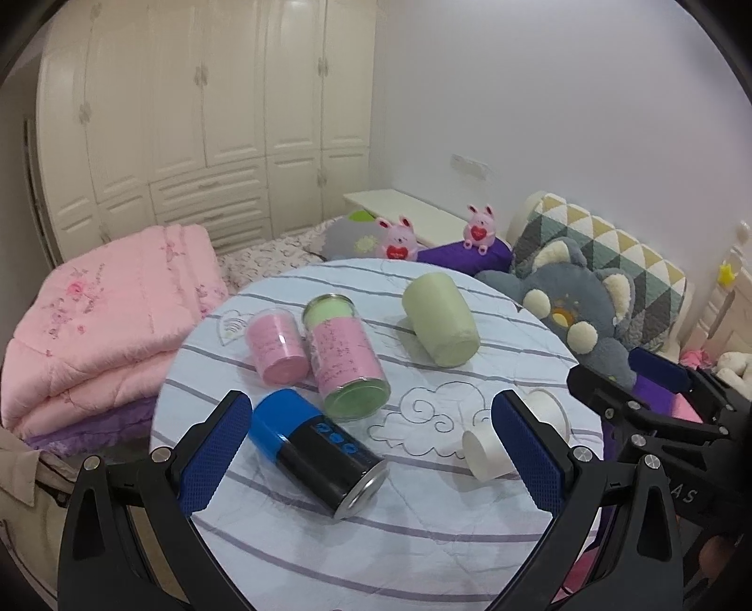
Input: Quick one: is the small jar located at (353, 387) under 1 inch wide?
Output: no
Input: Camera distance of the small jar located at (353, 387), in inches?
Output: around 9.7 inches
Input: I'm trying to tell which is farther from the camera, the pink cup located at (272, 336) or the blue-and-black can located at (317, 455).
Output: the pink cup
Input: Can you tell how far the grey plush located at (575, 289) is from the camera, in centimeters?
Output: around 68.8 centimeters
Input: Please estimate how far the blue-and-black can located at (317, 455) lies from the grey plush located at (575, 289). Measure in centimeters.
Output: around 82.8 centimeters
